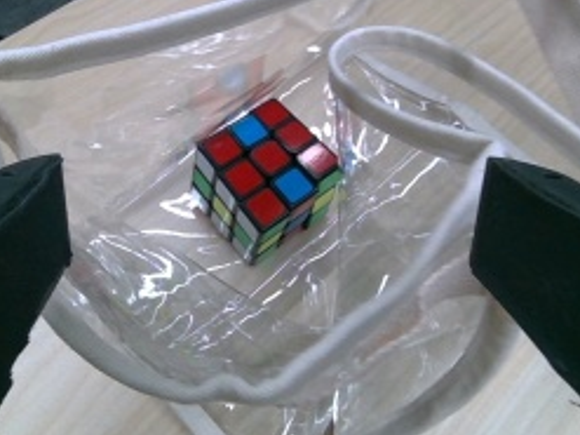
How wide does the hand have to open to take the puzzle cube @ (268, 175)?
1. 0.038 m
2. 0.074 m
2. 0.074 m
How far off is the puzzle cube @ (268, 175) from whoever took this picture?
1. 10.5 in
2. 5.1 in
1. 10.5 in
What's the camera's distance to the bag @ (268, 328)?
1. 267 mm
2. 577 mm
1. 267 mm
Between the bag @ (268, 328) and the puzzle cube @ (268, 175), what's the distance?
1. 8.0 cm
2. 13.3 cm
1. 8.0 cm
